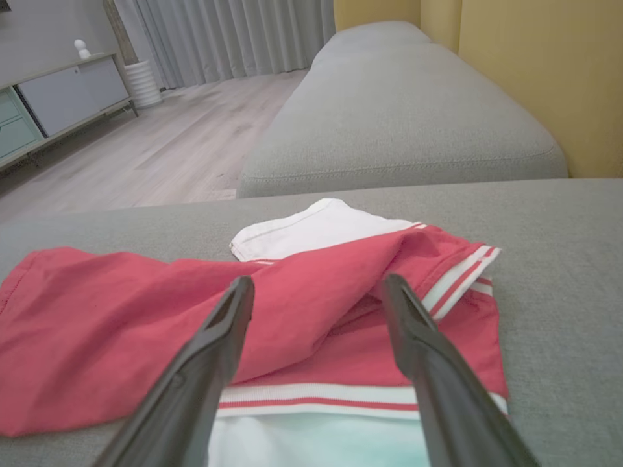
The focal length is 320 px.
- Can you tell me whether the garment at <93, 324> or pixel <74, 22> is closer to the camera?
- The garment at <93, 324>.
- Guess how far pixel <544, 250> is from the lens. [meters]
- About 0.244 meters.
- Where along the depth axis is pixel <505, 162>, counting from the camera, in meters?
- About 0.484 meters.
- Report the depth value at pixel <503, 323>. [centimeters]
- About 19.4 centimeters.
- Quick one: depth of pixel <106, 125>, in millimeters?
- About 2749 millimeters.
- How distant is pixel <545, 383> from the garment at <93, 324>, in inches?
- About 10.7 inches.
